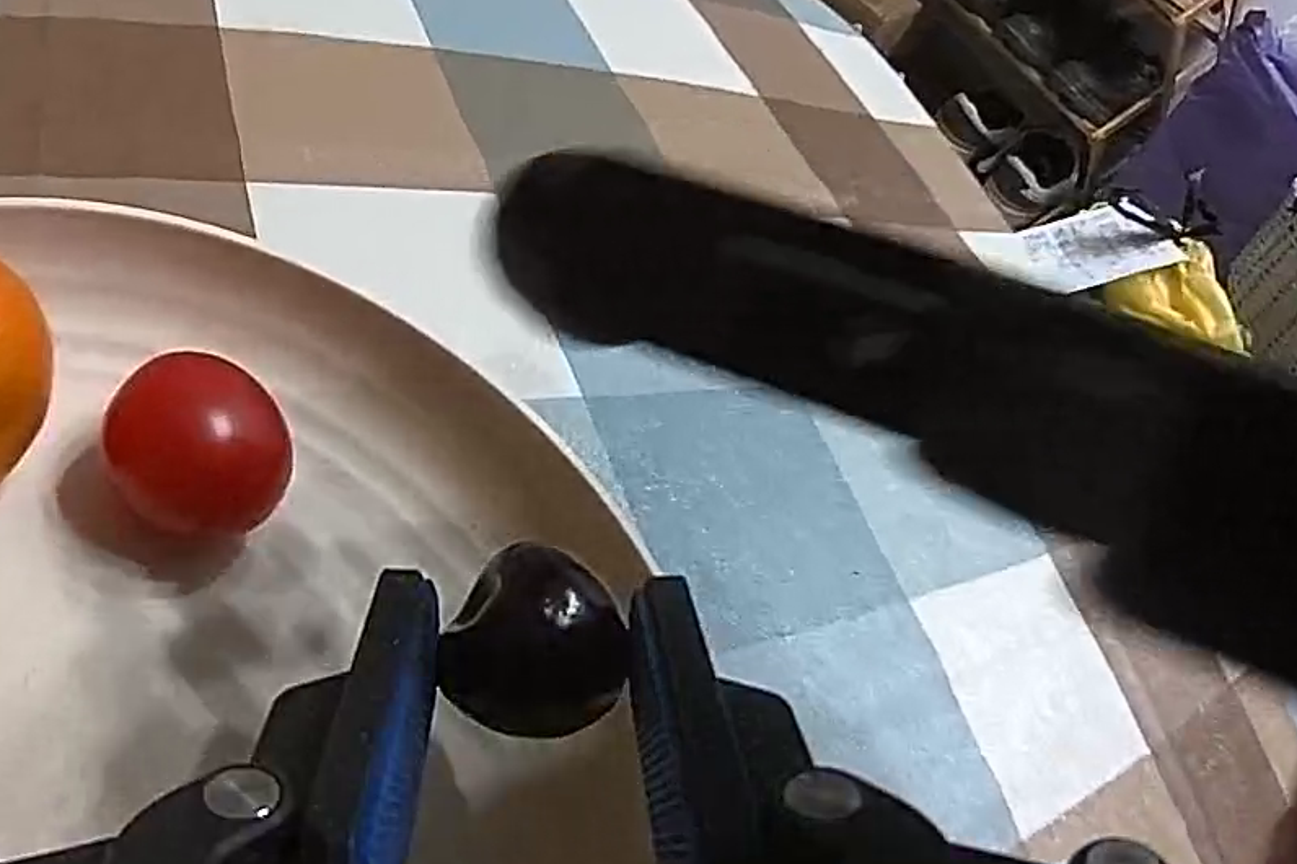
(1) Cropping in from just one edge, from which edge, top or bottom, would the dark plum survive longer than the red tomato seen at (196, 444)?
Solution: top
(2) Rotating the picture 90 degrees counterclockwise, which would sit farther left, the red tomato seen at (196, 444) or the dark plum?
Solution: the red tomato
(3) The red tomato seen at (196, 444) should sit in the middle of the final image. Trimming is not allowed, only adding canvas: which side, right or left?
Solution: left
(4) After mirroring the image horizontally, which of the two has the larger x coordinate, the red tomato seen at (196, 444) or the dark plum?
Solution: the red tomato
